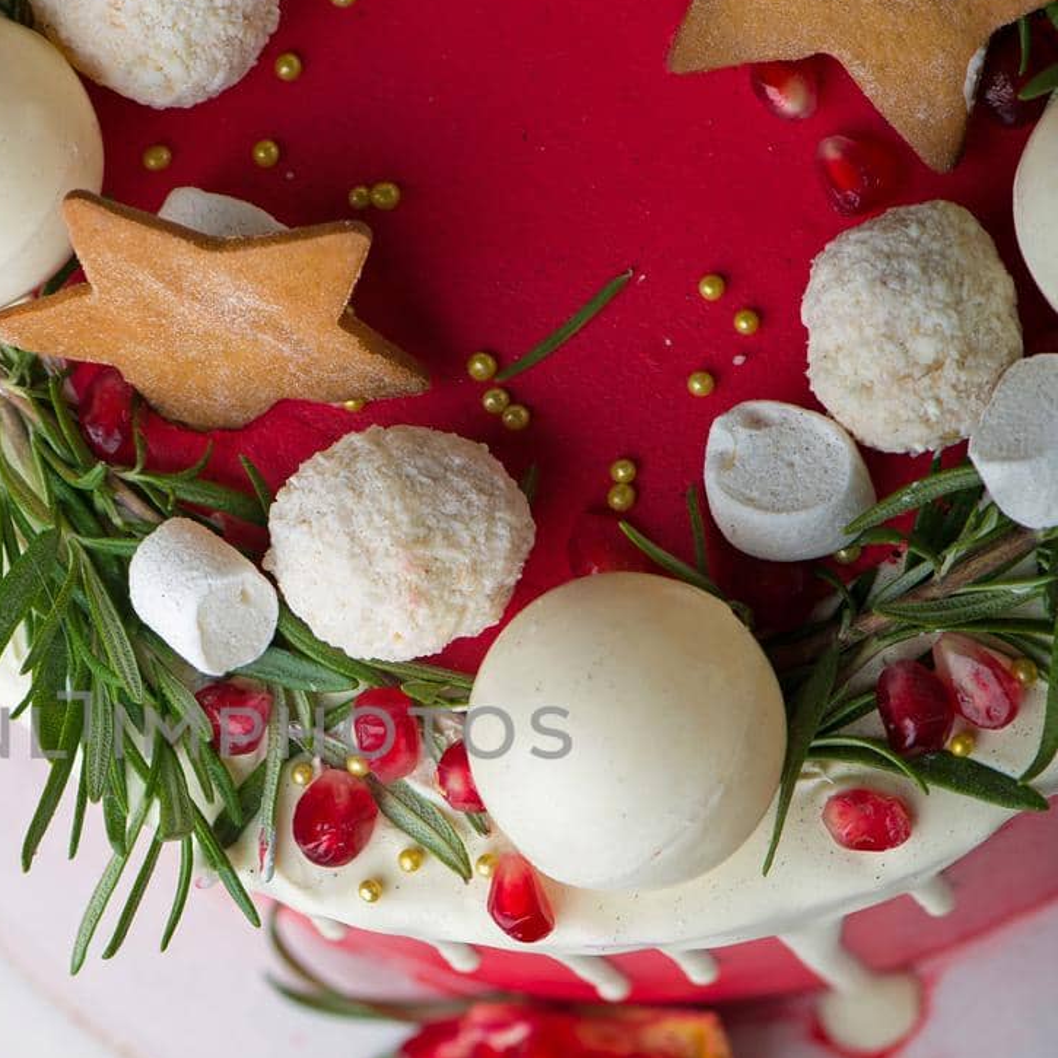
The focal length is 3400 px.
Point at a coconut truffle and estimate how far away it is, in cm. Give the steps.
Location: (400, 542)
Endpoints: (272, 562), (533, 521)
Apparent size = √((533 − 272)² + (562 − 521)²) = 264 px
Actual size ≈ 2.8 cm
Distance from the camera = focal length × actual size ÷ apparent size = 3400 × 2.8 ÷ 264 = 36.1 cm
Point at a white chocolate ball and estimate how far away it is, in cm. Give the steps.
Location: (626, 731)
Endpoints: (566, 584), (688, 877)
Apparent size = √((688 − 566)² + (877 − 584)²) = 317 px
Actual size ≈ 3.3 cm
Distance from the camera = focal length × actual size ÷ apparent size = 3400 × 3.3 ÷ 317 = 35.4 cm
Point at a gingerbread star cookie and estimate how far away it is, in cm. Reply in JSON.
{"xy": [213, 317], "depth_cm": 36.3}
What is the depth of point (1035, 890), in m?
0.439
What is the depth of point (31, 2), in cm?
37.8
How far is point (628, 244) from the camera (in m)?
0.379
